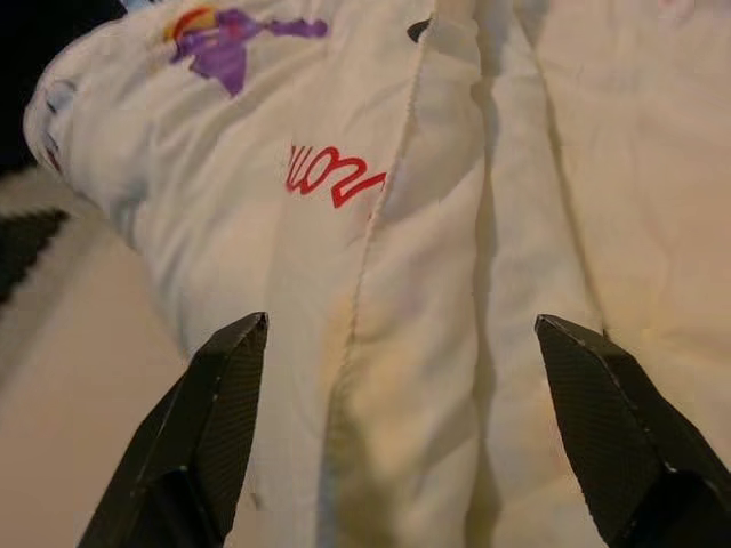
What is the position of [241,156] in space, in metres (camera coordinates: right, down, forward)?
(-0.065, -0.060, 0.243)

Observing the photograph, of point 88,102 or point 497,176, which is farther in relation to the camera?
point 88,102

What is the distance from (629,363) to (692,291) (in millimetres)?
130

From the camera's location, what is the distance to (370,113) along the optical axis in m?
0.191

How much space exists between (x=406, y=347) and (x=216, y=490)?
0.231 feet

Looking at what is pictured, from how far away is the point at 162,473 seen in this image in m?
0.066

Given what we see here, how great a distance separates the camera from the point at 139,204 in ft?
0.913

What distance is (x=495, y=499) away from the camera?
5.52 inches

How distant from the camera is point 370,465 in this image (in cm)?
12.1

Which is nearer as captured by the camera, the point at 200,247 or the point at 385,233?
the point at 385,233

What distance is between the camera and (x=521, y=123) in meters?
0.241

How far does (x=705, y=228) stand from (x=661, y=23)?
0.165 m

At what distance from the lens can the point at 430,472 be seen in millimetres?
119

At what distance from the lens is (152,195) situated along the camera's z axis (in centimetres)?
26.2

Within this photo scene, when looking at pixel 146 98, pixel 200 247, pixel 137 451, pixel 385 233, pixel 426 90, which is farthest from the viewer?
pixel 146 98

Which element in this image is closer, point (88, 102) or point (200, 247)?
point (200, 247)

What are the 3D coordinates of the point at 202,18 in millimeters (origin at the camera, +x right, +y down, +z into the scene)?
(-113, -175, 318)

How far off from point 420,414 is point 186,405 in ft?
0.223

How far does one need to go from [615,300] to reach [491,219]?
0.207 feet

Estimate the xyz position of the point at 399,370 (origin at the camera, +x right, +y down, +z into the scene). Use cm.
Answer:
(1.0, 2.8, 13.1)

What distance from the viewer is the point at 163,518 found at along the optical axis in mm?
66

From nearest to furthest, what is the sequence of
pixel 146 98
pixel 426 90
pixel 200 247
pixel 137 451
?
pixel 137 451 < pixel 426 90 < pixel 200 247 < pixel 146 98

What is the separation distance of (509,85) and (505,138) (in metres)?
0.058
